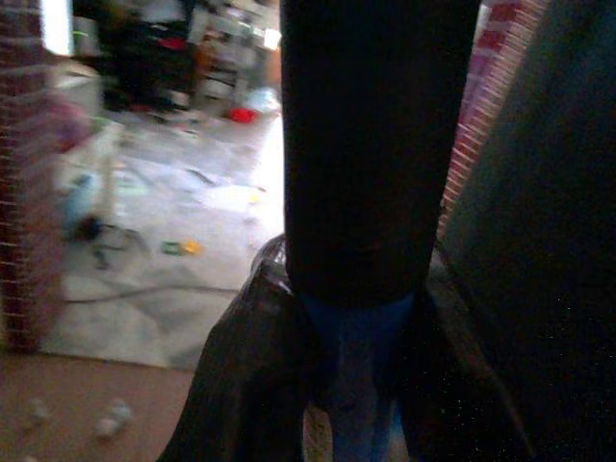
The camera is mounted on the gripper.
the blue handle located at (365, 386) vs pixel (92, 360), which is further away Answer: pixel (92, 360)
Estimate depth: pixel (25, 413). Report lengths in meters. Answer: roughly 0.833 m
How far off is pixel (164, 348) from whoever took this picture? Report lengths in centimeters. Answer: roughly 104.8 cm
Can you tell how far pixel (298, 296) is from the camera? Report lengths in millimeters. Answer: roughly 65 mm
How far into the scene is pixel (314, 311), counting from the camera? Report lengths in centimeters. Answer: roughly 6.5 cm
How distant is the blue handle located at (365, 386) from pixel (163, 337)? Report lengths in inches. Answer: roughly 44.4 in
